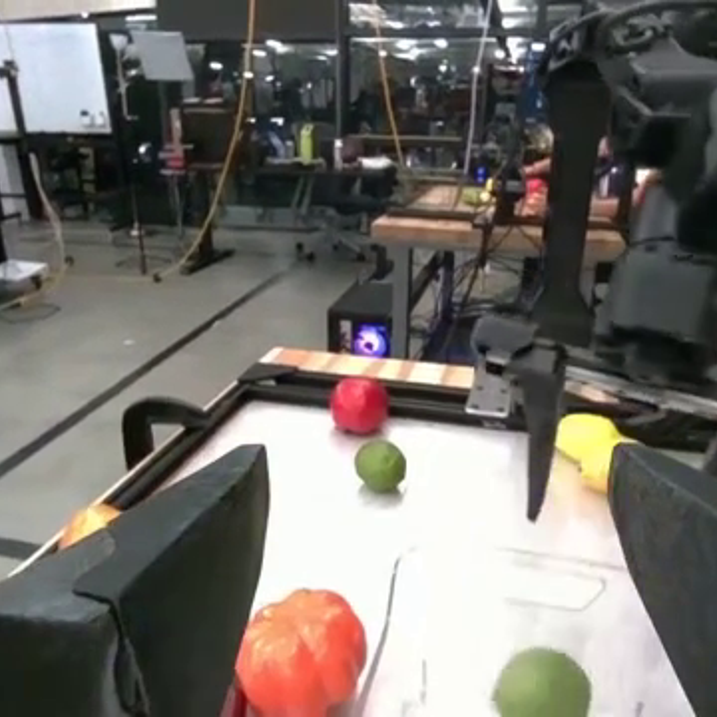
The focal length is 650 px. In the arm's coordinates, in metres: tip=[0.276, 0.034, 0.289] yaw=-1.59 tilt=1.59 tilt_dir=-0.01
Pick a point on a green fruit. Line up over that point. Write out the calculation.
Green fruit: at (538, 684)
Going straight down, the gripper lands: below the picture
Offset right in the picture ~ 0.088 m
Offset up in the picture ~ 0.194 m
Picture right, in the arm's axes = (cos(yaw), sin(yaw)) = (cos(-1.59), sin(-1.59)) = (-0.019, -1.000)
Picture up, in the arm's axes = (-sin(yaw), cos(yaw)) = (1.000, -0.019)
Move = offset right * picture right + offset up * picture up = 0.088 * (-0.019, -1.000) + 0.194 * (1.000, -0.019) = (0.192, -0.092) m
New position = tip + move = (0.276, 0.034) + (0.192, -0.092) = (0.468, -0.058) m
Length of the move = sqrt(0.192**2 + (-0.092)**2) = 0.213 m
Lined up before moving (within 0.02 m)? 0.213 >= 0.02, so no
